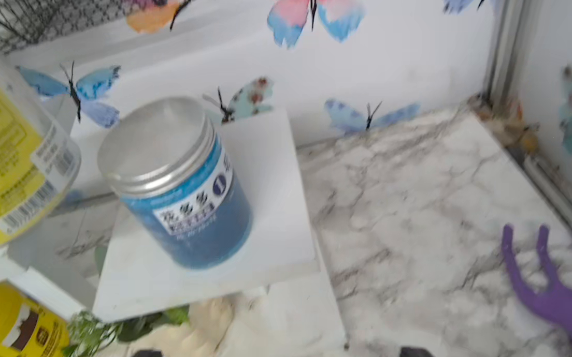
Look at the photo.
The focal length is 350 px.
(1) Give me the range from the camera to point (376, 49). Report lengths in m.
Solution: 0.457 metres or so.
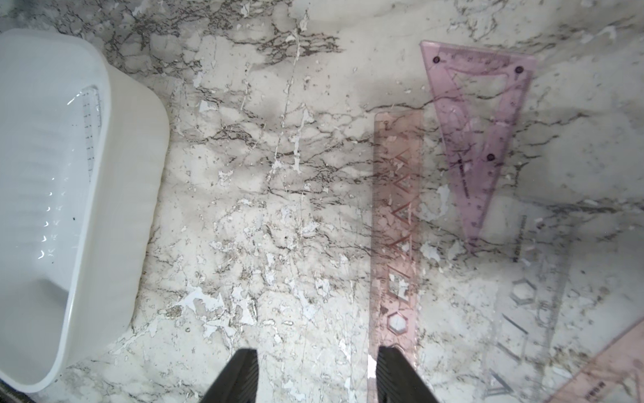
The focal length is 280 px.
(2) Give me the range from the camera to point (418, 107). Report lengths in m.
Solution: 0.187 metres or so.
